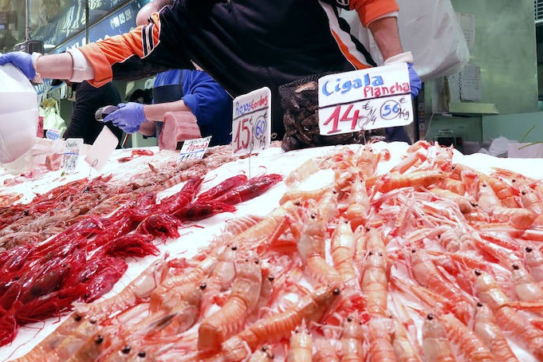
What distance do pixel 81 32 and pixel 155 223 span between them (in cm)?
789

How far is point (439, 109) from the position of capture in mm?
5045

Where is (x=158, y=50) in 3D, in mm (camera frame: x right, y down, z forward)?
(-680, -783, 3446)

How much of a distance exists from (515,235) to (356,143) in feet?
3.58

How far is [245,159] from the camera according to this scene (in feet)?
8.94

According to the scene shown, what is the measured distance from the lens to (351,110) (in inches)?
95.7

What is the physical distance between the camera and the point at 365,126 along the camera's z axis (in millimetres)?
2358

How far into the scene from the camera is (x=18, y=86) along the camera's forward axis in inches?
102

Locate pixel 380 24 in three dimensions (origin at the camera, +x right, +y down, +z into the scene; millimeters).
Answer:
(545, -802, 3077)

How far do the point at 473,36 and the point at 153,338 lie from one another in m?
4.71

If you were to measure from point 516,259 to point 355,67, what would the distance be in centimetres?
192

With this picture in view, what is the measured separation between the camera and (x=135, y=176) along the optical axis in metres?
3.01

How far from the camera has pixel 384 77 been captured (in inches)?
91.8

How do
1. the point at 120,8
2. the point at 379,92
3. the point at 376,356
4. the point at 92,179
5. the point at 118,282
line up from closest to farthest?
1. the point at 376,356
2. the point at 118,282
3. the point at 379,92
4. the point at 92,179
5. the point at 120,8

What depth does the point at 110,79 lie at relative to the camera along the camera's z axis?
3.40m

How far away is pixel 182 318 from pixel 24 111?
1.72 metres

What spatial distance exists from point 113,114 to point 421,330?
3040mm

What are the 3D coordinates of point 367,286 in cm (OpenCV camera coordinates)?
(21, 23, 136)

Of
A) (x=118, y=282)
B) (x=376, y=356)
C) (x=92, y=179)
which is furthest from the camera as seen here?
(x=92, y=179)

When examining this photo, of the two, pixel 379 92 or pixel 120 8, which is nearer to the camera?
pixel 379 92

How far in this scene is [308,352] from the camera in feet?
3.67

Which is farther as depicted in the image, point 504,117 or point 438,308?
point 504,117

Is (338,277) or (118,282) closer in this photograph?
(338,277)
